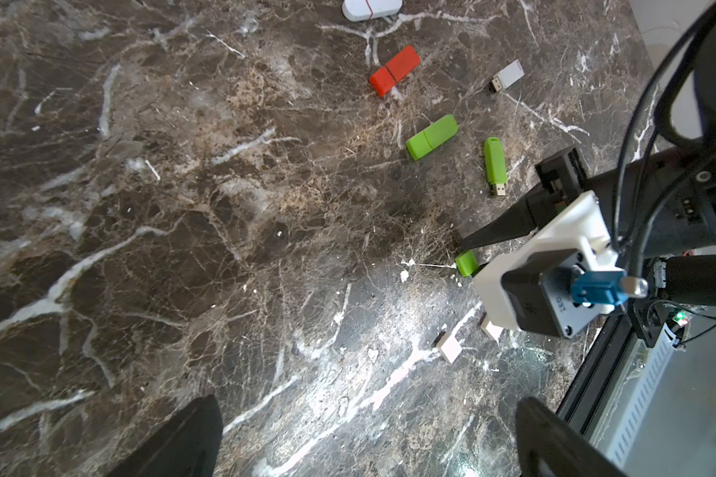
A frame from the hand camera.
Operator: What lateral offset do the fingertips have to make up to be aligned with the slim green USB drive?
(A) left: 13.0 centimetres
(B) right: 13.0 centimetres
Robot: B
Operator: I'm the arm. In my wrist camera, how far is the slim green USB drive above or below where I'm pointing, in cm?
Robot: Up: 1.9 centimetres.
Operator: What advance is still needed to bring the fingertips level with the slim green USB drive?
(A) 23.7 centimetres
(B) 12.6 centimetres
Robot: A
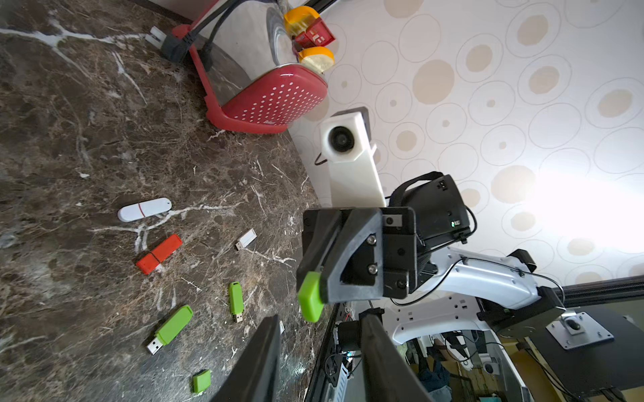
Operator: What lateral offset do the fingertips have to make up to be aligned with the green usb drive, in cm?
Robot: Left: 0.5 centimetres.
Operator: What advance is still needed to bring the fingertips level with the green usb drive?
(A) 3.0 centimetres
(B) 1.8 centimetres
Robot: B
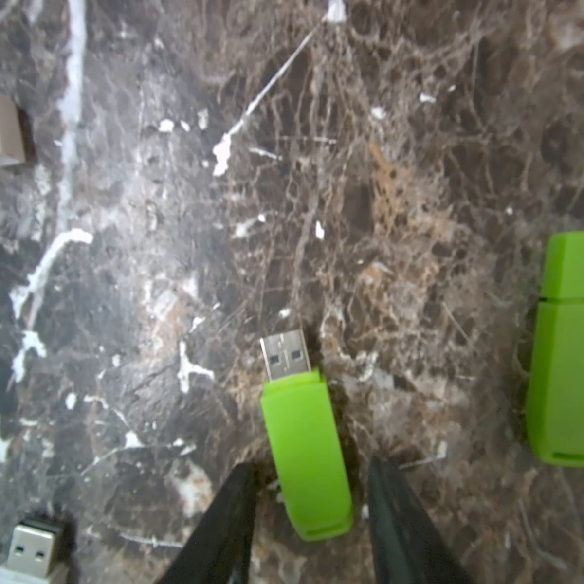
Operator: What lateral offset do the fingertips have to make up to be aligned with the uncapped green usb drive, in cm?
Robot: Left: 0.3 centimetres.
